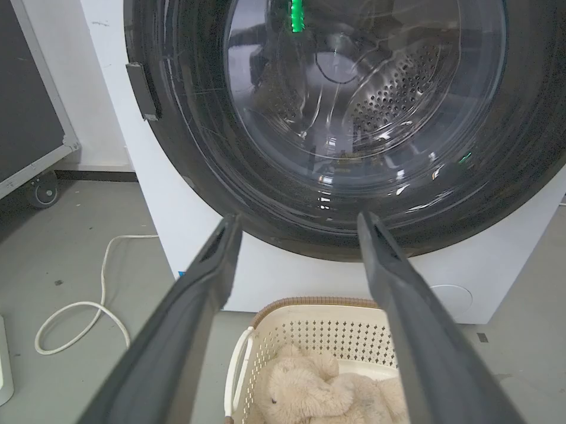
Prompt: Point to a bear.
Response: (311, 389)

Prompt: What's the camera's distance to the point at (371, 26)?
Response: about 319 mm

Prompt: Give a pixel on the basket, and its distance along the optical axis in millimetres.
Response: (316, 301), 468 mm

Prompt: i need the depth for the door seen at (553, 147)
Response: about 278 mm

